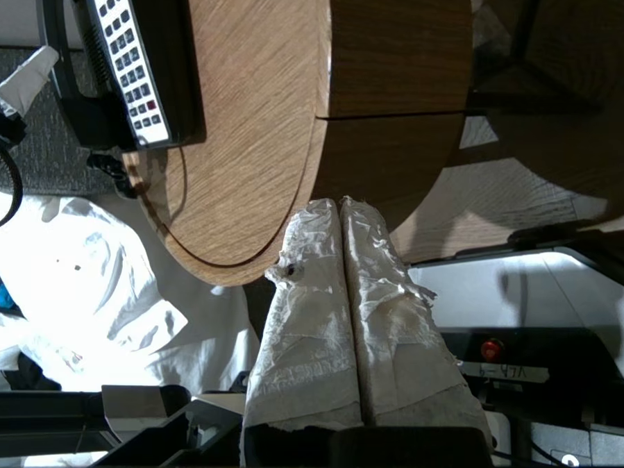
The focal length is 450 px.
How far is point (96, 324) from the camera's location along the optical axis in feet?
2.51

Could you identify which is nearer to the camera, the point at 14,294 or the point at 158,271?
the point at 158,271

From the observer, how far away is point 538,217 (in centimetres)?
87.4

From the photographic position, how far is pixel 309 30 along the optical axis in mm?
269

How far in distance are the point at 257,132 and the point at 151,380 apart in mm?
637

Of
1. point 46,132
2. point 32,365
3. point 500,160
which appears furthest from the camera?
point 32,365

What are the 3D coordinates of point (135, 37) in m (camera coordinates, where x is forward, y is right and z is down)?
(0.361, -0.145, -0.161)

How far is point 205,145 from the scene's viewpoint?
1.300ft

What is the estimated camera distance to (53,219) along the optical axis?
2.429ft

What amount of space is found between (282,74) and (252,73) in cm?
3.5

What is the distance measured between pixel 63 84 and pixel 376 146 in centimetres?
30.6

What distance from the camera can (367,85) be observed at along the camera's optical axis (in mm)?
290

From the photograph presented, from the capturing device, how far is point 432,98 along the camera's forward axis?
0.35 m

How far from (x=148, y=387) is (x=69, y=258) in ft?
1.06

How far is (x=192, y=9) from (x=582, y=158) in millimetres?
723

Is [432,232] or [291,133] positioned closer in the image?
[291,133]

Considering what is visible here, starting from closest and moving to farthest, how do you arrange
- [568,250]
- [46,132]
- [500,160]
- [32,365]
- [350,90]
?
1. [350,90]
2. [568,250]
3. [46,132]
4. [500,160]
5. [32,365]

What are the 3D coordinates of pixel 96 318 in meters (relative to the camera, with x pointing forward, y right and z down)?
(0.767, -0.380, 0.148)

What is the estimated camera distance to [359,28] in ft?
0.89

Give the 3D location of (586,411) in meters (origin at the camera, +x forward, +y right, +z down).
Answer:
(0.540, 0.329, 0.214)

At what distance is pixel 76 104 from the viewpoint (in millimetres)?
423

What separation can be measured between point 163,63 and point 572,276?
49.8 centimetres

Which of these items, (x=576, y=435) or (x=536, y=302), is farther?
(x=536, y=302)
